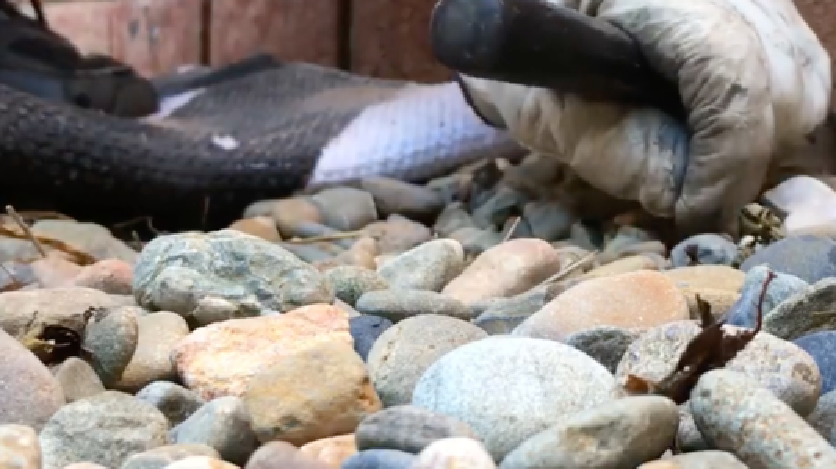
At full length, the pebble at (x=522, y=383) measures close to 4.9 cm.
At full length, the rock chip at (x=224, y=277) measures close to 5.7 cm.
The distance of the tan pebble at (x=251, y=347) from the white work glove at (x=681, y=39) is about 20.4 cm.
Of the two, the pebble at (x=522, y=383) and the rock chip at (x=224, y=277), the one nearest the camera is the pebble.
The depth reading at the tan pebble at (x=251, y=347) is 57.0 cm.
